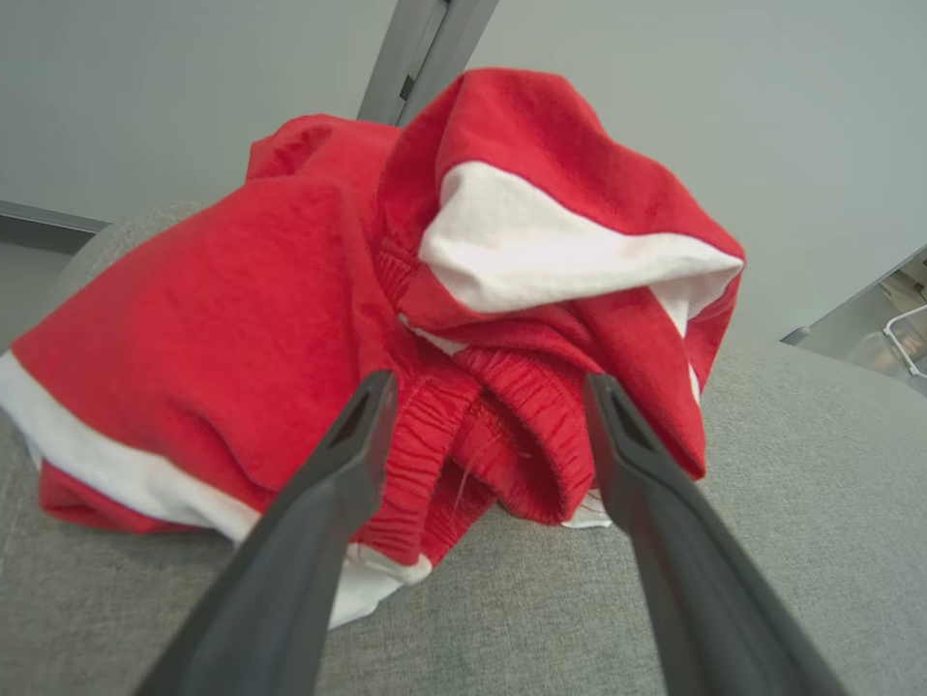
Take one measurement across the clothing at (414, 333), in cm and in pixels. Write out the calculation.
Actual size ~ 18.5 cm
Opposite edges: (40, 478), (711, 219)
Size in pixels = sqrt((711 - 40)**2 + (478 - 219)**2) = 719 px
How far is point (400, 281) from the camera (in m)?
0.138
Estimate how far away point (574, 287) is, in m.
0.111
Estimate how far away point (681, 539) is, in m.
0.067
